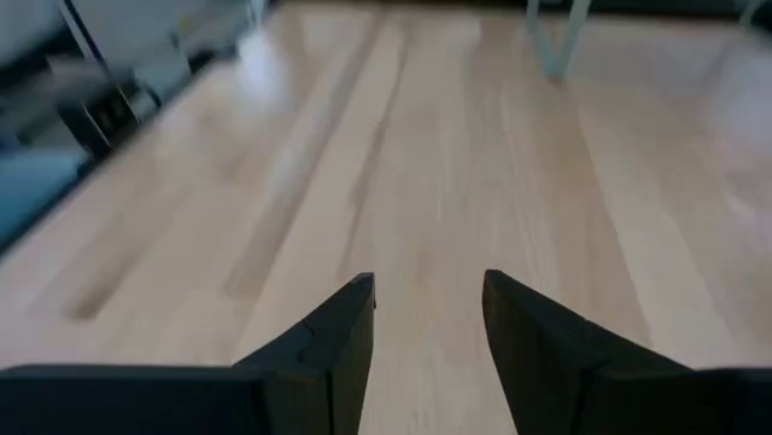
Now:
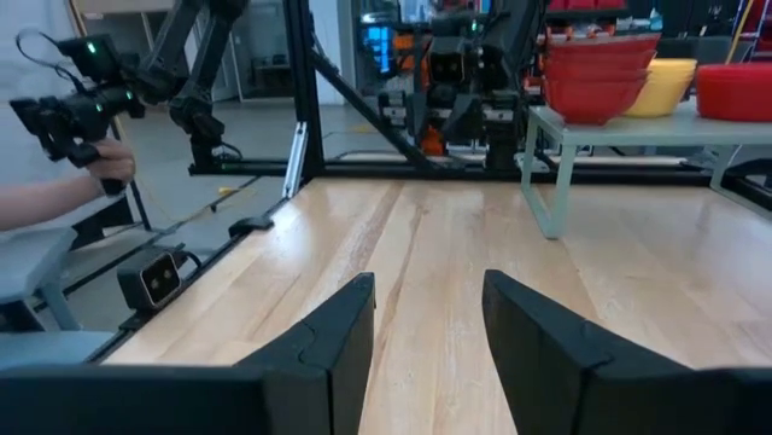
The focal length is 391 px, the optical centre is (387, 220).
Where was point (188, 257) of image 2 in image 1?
[144, 93]
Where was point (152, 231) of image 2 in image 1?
[103, 59]
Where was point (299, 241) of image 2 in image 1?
[271, 74]
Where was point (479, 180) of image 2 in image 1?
[477, 4]
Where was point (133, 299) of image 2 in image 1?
[82, 135]
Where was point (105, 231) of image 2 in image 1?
[49, 59]
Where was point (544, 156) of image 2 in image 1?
out of view
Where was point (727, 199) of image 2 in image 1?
[749, 38]
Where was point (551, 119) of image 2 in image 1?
out of view
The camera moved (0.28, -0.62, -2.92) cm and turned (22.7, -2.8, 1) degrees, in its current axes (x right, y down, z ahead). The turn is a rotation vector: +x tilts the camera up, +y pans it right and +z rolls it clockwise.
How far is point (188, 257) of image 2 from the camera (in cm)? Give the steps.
Same point in image 1: (144, 93)
Lens distortion: small
With the camera's turn undone = (144, 93) rotated by (-22.7, 2.8, -1) degrees = (179, 257)
Disparity in x = 179 − 188 = -9 px, too small to triangulate
Depth ≈ 45.3 cm
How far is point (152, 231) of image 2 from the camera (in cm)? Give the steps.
Same point in image 1: (103, 59)
Lens distortion: small
With the camera's turn undone = (103, 59) rotated by (-22.7, 2.8, -1) degrees = (149, 229)
Disparity in x = 149 − 152 = -3 px, too small to triangulate
Depth ≈ 285.2 cm
